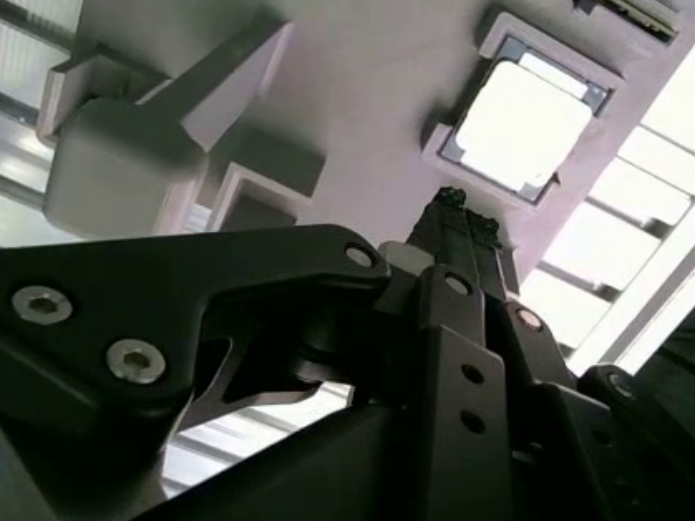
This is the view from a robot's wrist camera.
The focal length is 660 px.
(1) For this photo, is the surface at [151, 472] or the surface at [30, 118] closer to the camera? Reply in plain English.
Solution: The surface at [151, 472] is nearer.
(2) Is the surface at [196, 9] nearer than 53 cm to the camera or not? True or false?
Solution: True.
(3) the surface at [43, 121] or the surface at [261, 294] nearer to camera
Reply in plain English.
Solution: The surface at [261, 294], by the look of it.
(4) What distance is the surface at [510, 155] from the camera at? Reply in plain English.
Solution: The depth is 26.1 cm.
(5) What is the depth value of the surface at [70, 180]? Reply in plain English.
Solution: Maybe 14.7 cm.
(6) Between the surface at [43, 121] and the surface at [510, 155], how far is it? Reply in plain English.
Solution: Estimated: 17.6 cm.
